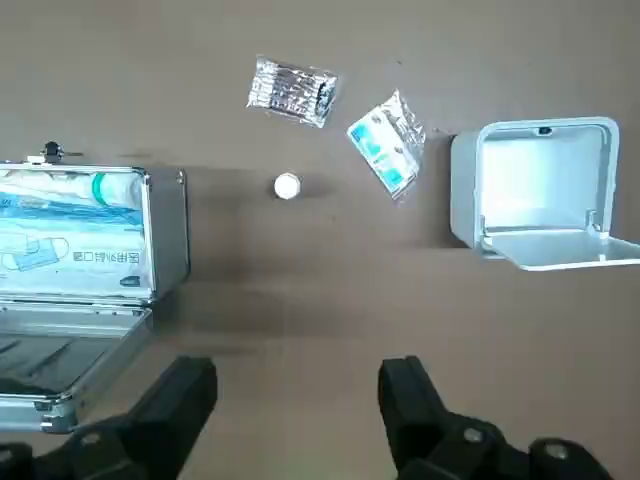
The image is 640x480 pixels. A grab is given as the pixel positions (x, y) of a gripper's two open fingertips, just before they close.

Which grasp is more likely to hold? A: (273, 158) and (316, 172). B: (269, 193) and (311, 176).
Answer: B

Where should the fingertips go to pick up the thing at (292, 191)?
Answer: [[280, 168], [299, 201]]

